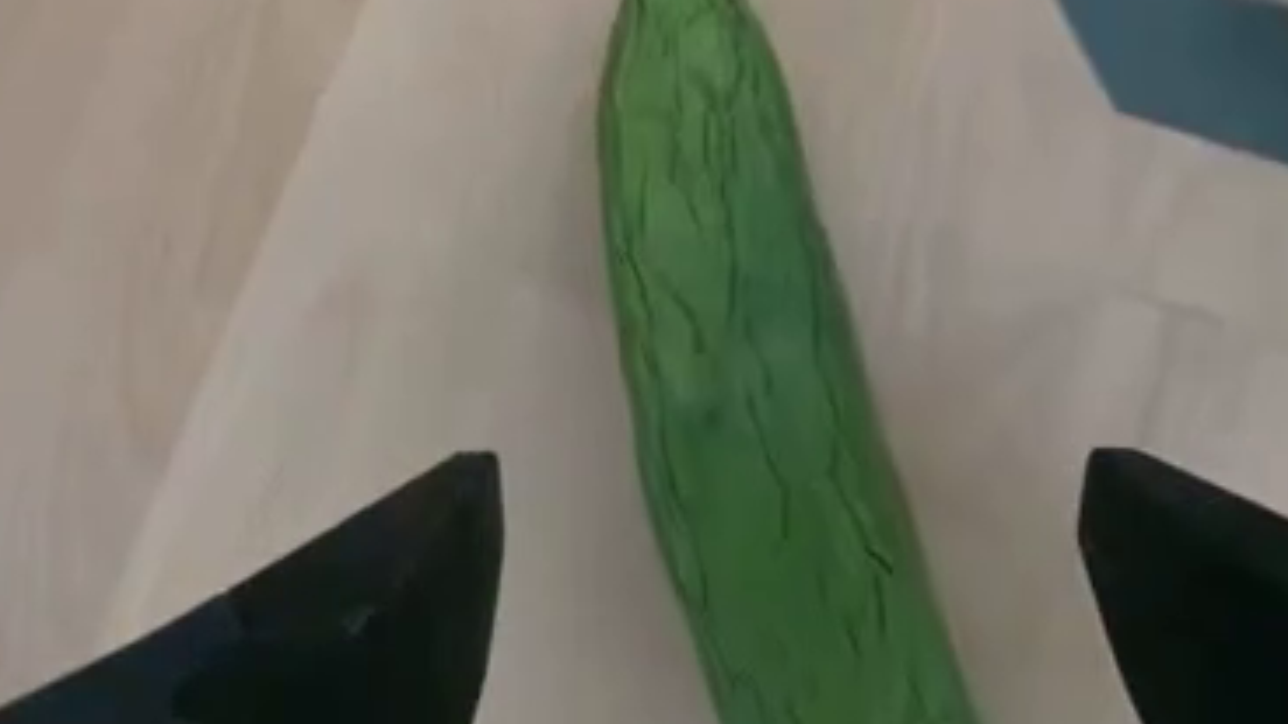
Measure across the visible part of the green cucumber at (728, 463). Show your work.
Real size ~ 3.3 cm
Endpoints: (644, 489), (875, 419)
Apparent size = sqrt((875 - 644)**2 + (489 - 419)**2) = 241 px
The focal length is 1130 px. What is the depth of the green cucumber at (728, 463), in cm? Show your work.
Depth = focal length * real size / apparent size = 1130 * 3.3 / 241 = 15.5 cm
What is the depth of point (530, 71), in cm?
20.2
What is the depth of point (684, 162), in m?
0.162
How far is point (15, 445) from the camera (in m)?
0.208
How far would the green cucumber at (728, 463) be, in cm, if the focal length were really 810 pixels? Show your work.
Depth = focal length * real size / apparent size = 810 * 3.3 / 241 = 11.1 cm
